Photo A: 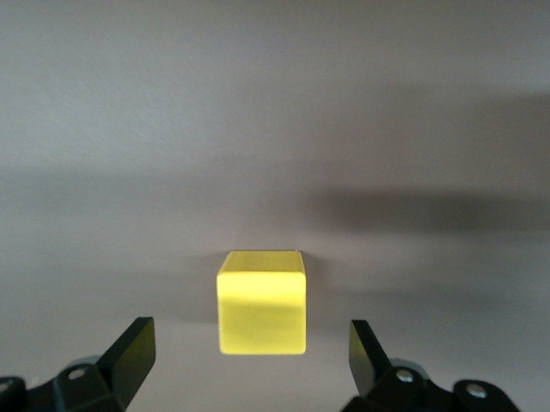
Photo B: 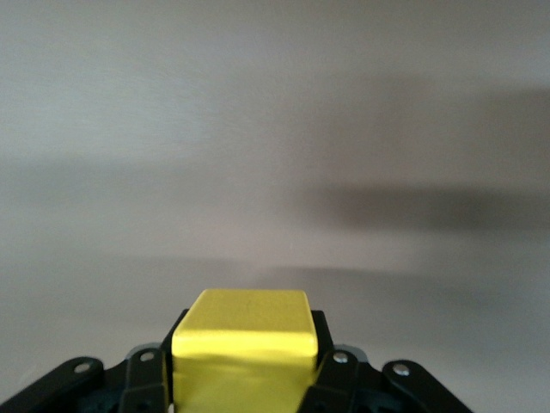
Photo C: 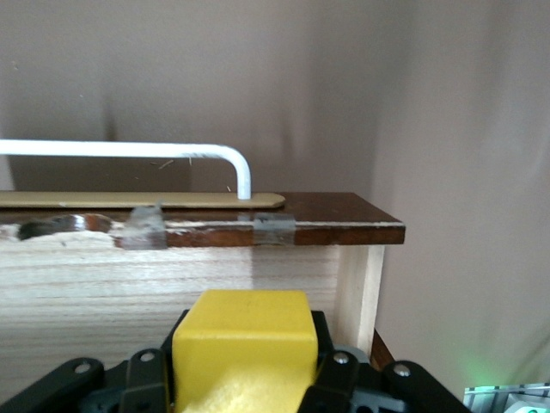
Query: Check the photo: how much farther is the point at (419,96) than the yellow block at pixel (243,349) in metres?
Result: 0.219 metres
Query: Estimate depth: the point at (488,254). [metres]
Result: 0.401 metres
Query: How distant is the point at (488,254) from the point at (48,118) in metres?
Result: 0.502 metres
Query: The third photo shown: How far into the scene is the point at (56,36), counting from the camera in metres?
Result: 0.291 metres
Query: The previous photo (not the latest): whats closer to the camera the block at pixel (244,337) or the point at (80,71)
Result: The block at pixel (244,337)
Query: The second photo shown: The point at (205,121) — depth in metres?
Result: 0.217 metres
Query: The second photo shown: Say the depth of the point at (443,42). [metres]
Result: 0.207 metres
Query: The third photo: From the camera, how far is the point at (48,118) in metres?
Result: 0.311 metres
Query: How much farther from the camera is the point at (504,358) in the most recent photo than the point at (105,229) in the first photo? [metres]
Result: 0.222 metres
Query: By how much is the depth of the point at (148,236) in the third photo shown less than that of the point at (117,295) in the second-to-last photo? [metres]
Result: 0.082 metres
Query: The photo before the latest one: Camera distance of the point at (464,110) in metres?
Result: 0.213 metres
